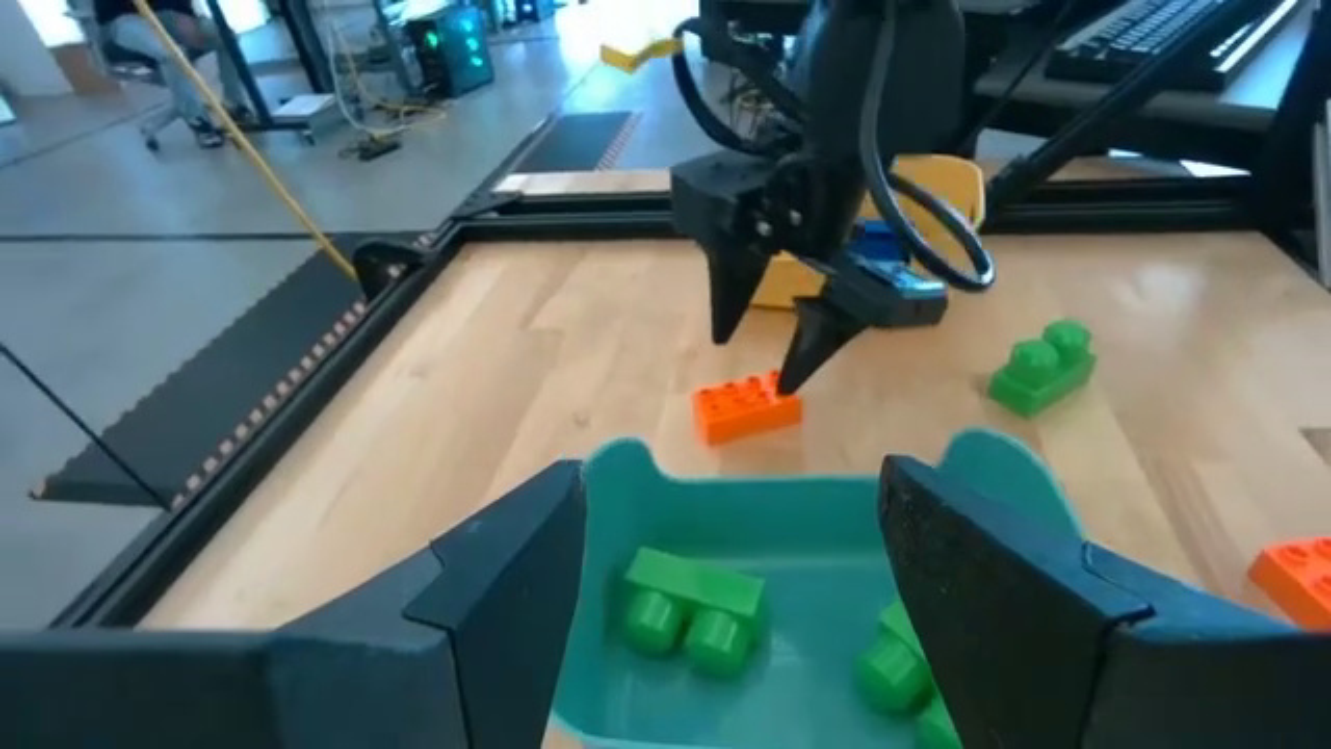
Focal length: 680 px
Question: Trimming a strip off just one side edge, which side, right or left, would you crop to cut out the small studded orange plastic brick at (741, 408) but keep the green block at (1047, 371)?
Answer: left

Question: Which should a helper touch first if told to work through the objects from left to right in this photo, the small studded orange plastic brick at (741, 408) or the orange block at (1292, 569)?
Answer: the small studded orange plastic brick

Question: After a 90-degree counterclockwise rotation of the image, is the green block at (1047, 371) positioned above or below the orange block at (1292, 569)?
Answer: below

